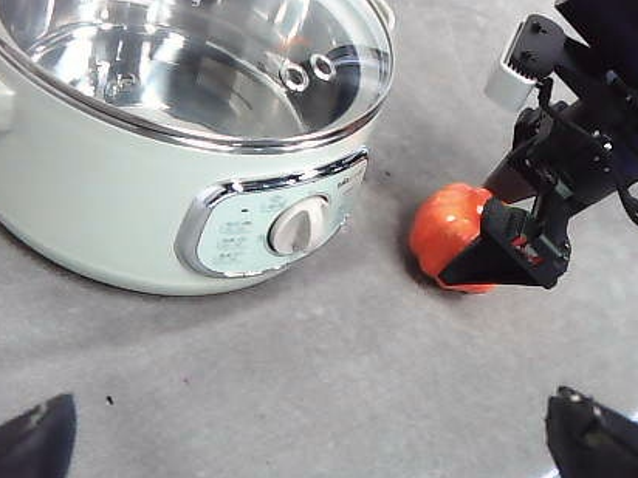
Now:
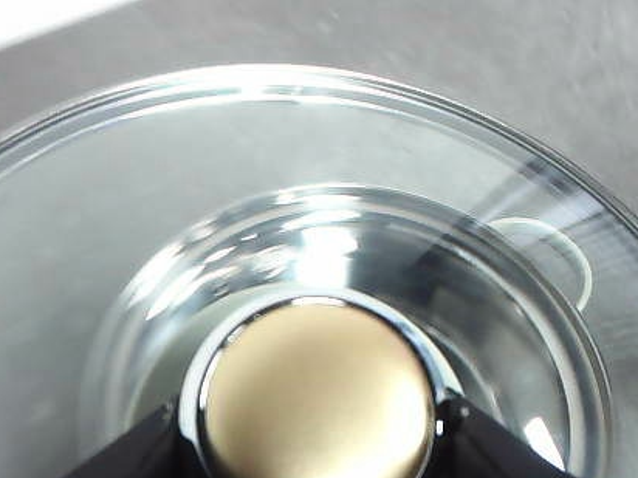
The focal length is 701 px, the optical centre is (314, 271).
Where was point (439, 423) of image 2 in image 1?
moved
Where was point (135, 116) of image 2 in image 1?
out of view
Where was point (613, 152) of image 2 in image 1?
[430, 49]
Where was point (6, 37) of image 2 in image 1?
out of view
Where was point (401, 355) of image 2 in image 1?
out of view
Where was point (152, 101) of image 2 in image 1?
out of view
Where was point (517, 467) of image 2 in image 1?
on the gripper
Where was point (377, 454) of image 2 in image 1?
out of view
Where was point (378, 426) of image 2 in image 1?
out of view
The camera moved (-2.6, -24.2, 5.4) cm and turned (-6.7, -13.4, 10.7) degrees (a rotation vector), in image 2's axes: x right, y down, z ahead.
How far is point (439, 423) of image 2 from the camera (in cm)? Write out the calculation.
Same point in image 1: it moved, so can't triangulate
Depth ≈ 11.6 cm
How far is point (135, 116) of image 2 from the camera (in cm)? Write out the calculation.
Same point in image 1: out of view, so can't triangulate
Depth ≈ 18.8 cm
